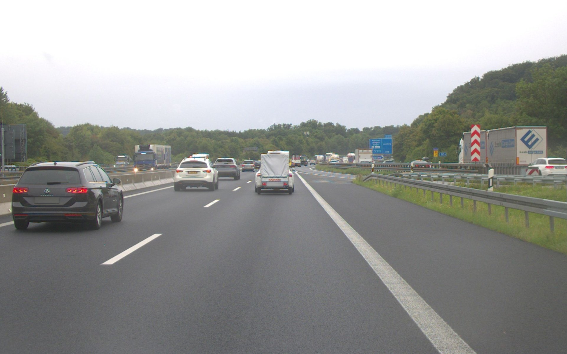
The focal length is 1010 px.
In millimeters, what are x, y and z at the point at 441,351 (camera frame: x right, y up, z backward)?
(1267, -1403, -8007)

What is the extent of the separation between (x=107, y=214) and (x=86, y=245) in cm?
310

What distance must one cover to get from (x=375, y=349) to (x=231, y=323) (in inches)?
74.9

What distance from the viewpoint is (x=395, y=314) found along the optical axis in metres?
10.0

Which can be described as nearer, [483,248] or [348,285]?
[348,285]

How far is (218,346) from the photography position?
8.30 meters

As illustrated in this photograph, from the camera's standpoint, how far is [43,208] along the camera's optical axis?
20038mm

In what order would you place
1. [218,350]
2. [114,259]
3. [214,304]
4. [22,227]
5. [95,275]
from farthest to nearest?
[22,227]
[114,259]
[95,275]
[214,304]
[218,350]

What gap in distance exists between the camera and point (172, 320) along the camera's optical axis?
966 cm

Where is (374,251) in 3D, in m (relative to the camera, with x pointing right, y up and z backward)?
(1.56, -1.30, -17.00)

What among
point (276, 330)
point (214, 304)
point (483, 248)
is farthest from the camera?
point (483, 248)

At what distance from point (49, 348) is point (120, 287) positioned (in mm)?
3779

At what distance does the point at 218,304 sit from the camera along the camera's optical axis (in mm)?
10712

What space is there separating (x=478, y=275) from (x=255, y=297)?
3742 millimetres

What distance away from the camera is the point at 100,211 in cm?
2093

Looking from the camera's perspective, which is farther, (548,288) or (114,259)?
(114,259)

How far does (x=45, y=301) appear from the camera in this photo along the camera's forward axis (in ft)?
35.4

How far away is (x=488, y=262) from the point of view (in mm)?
15322

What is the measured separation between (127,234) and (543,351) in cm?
1317

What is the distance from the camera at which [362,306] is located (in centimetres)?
1061

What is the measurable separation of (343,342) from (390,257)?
291 inches

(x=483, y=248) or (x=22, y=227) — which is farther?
(x=22, y=227)

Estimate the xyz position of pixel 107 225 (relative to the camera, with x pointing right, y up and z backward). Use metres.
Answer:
(-3.95, -1.18, -22.93)
